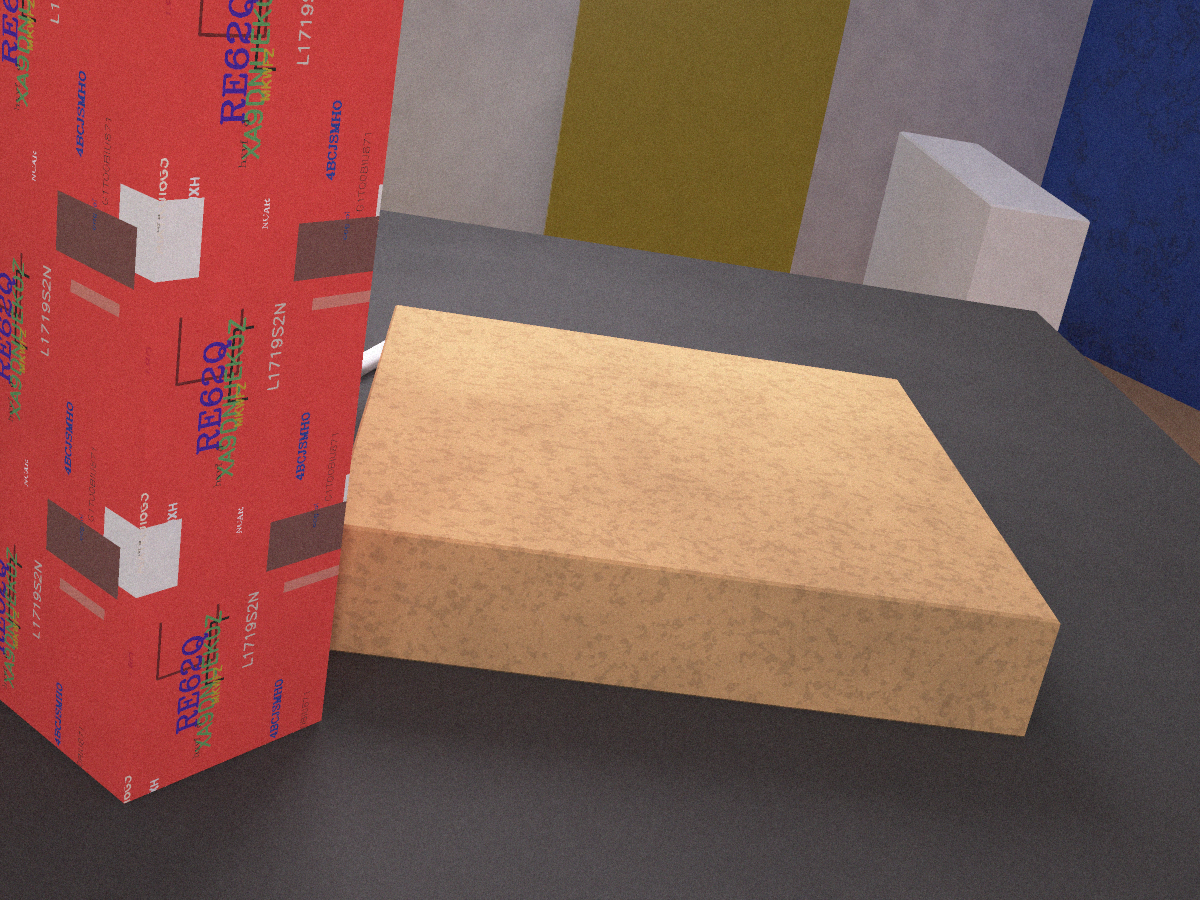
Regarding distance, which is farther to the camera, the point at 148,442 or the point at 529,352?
the point at 529,352

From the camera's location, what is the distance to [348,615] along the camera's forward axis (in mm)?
385

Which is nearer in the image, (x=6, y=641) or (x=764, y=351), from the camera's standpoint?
(x=6, y=641)

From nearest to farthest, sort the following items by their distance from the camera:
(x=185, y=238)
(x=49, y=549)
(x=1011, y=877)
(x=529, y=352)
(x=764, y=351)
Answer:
(x=185, y=238), (x=49, y=549), (x=1011, y=877), (x=529, y=352), (x=764, y=351)

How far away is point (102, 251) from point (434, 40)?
115.41 inches

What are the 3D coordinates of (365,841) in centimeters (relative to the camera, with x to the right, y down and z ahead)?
(-5.1, 8.4, 32.0)

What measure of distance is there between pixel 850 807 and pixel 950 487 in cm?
14.2

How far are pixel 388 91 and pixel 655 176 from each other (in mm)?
2141

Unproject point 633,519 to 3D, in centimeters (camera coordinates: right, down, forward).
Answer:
(0.9, 1.9, 40.8)

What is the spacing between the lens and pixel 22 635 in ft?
1.08

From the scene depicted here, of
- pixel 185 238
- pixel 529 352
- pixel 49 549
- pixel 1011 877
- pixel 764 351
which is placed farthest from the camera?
pixel 764 351

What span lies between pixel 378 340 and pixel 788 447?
21.5cm

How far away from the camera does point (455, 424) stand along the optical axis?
1.478 feet

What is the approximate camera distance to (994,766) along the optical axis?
392 millimetres

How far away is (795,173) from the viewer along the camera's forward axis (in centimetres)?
241.3

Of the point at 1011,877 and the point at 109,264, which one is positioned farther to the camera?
the point at 1011,877

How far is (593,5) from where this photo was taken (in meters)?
2.30

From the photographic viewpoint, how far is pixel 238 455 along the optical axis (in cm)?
30.5

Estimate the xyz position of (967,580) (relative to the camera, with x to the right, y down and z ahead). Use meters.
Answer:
(0.101, 0.036, 0.408)

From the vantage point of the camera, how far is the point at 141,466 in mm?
288

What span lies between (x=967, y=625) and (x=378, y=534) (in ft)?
0.51

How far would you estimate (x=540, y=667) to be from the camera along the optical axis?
39.3 centimetres

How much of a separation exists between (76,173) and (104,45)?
0.087 feet
